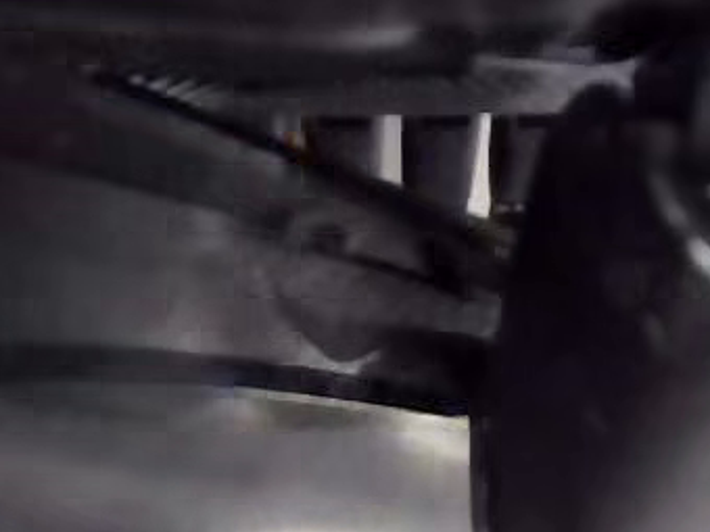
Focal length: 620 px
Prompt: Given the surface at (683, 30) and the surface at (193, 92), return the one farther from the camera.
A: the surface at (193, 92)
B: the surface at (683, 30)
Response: A

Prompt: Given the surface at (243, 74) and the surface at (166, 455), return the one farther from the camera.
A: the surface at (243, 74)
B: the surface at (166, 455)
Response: B

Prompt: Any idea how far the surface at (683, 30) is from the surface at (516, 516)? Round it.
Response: 2 inches

